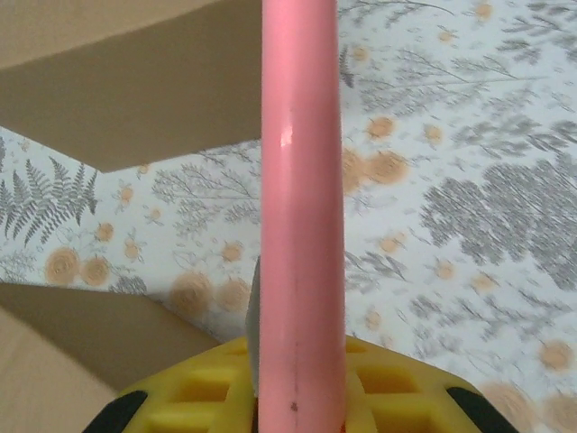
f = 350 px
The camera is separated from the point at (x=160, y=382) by 6.9 cm.
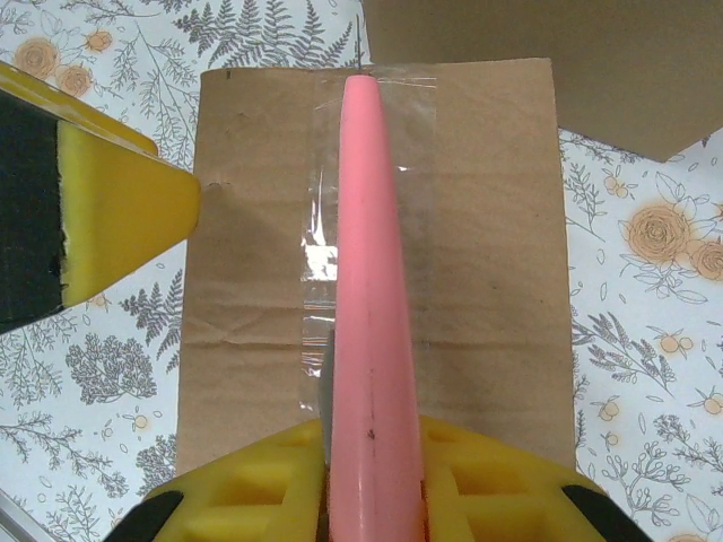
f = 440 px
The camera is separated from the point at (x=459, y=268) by 15.2 cm.
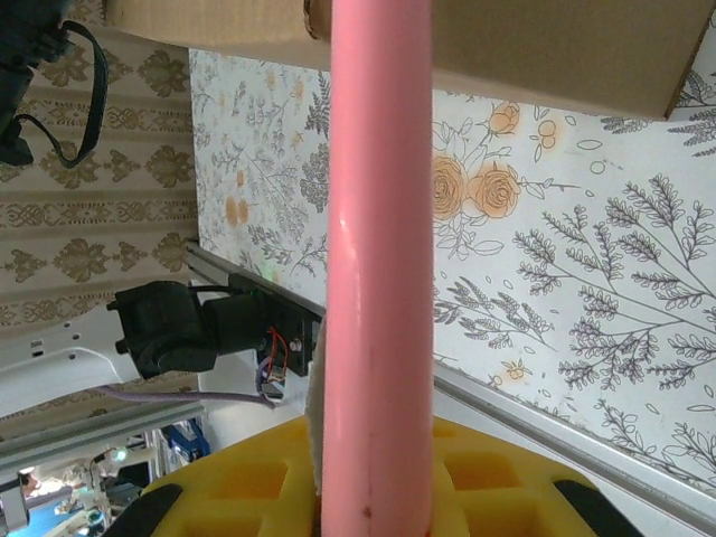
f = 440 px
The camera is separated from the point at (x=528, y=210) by 22.6 cm.
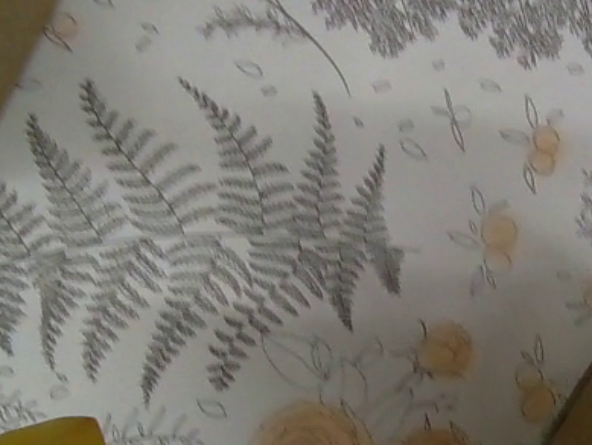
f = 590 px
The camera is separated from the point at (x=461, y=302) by 19.7 cm.
